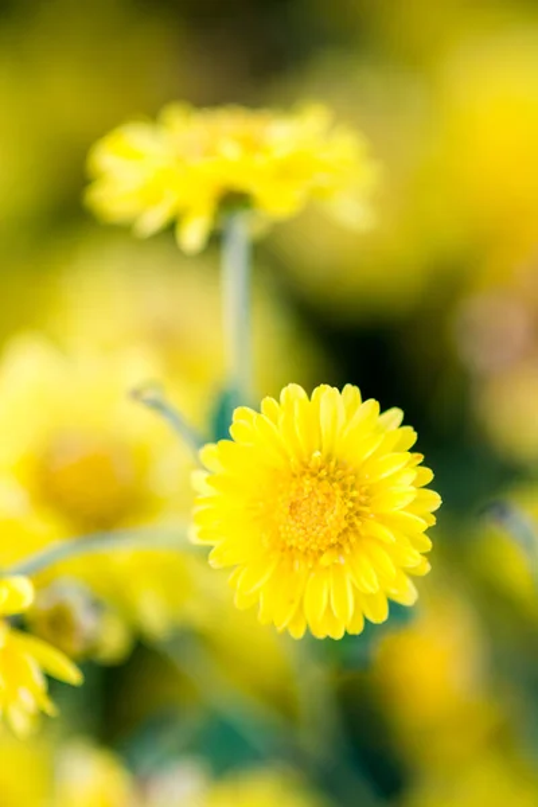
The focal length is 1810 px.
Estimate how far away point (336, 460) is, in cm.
25.6
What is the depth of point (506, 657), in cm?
46.0
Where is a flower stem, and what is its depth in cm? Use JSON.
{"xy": [237, 304], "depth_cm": 34.9}
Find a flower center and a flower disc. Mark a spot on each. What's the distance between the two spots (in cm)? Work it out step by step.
Flower center: at (316, 511), depth ≈ 25.9 cm
Flower disc: at (316, 511), depth ≈ 25.9 cm
Offset in the image plane ≈ 0.0 cm
Depth offset = 25.9 − 25.9 = 0.0 cm
Total distance = √(offset in the image plane² + depth offset²) = √(0.0² + 0.0²) = 0.0 cm
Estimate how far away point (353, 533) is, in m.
0.260
